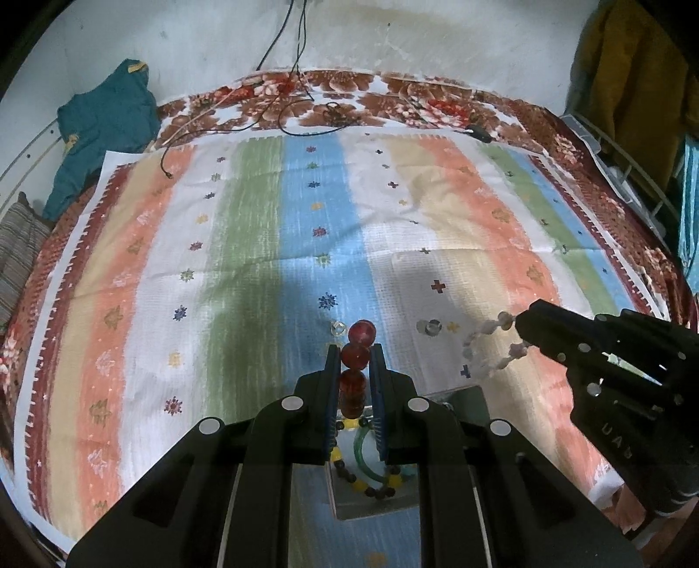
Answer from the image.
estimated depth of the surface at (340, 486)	0.201 m
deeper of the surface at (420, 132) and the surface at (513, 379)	the surface at (420, 132)
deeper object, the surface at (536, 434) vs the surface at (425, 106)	the surface at (425, 106)
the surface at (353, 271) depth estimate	0.342 m
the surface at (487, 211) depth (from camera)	0.441 m
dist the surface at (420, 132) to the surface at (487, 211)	0.316 m
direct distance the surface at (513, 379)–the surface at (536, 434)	0.080 m
